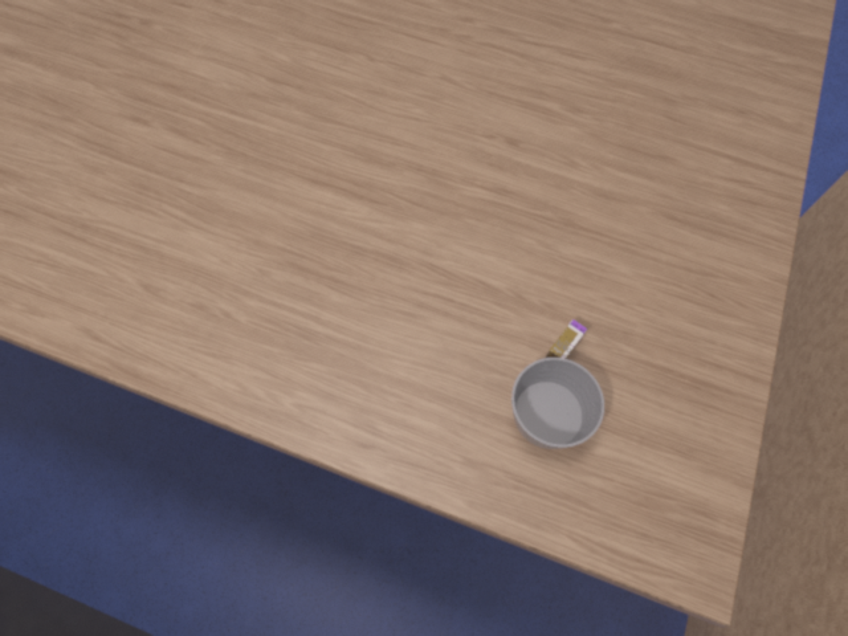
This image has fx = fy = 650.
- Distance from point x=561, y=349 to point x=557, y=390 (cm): 5.2 cm
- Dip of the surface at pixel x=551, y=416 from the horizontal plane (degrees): 0 deg
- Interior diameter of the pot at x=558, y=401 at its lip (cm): 9.9 cm
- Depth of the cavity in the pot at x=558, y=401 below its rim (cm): 5.3 cm
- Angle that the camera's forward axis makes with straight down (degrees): 24 deg
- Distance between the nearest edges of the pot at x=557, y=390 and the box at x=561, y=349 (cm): 1.2 cm
